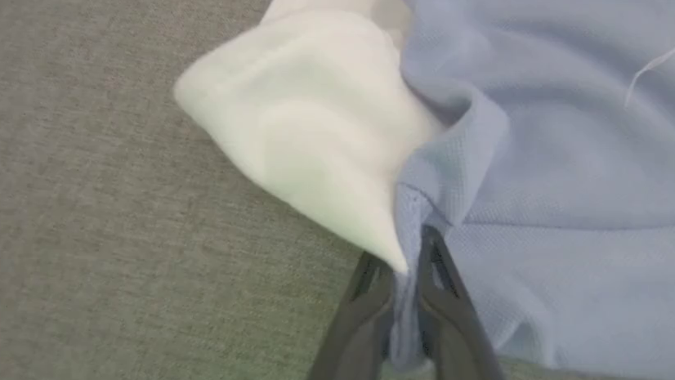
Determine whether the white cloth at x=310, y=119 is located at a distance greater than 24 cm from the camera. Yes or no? no
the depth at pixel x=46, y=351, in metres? 0.111 m
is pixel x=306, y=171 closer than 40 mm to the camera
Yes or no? no
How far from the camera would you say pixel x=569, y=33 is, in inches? 5.4 in
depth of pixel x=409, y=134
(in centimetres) 11.7 cm
